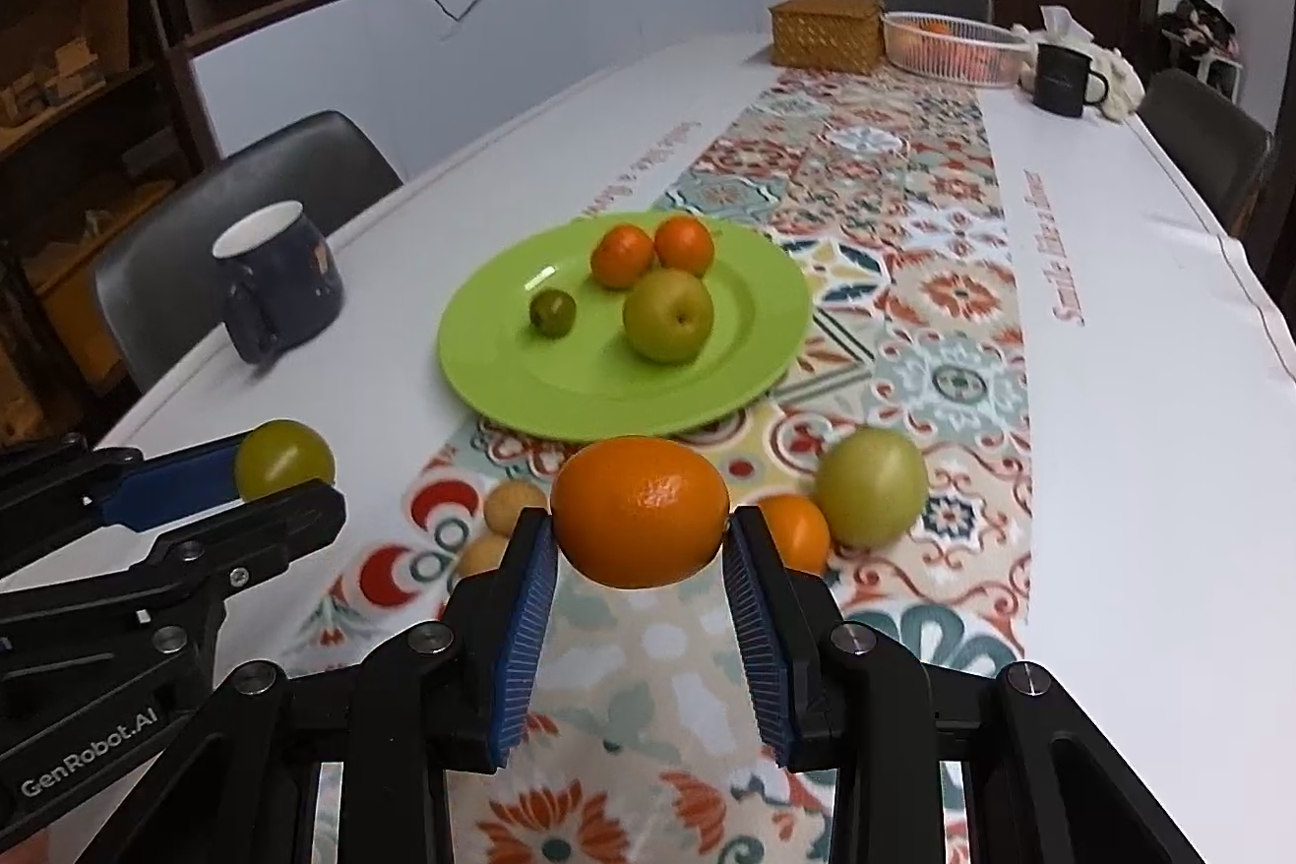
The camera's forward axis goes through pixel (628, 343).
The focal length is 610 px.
> What are the coordinates, in cm, of the black mug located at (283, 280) in a camera-centered frame with axes x right, y down, z forward?
(-24.7, -5.5, 36.7)
> What are the camera-frame x, y, z coordinates of the tangerine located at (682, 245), in cm? The axes are x right, y down, z forward.
(2.6, -7.2, 37.3)
